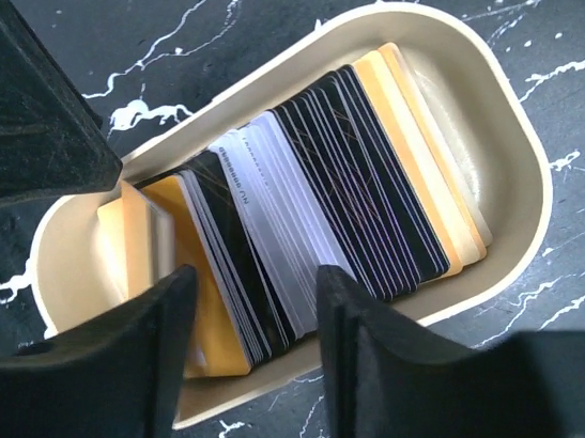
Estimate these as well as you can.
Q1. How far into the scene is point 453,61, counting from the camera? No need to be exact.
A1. 15 centimeters.

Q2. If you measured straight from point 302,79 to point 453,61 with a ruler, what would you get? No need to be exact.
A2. 5 centimeters.

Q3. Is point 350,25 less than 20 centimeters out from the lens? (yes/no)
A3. Yes.

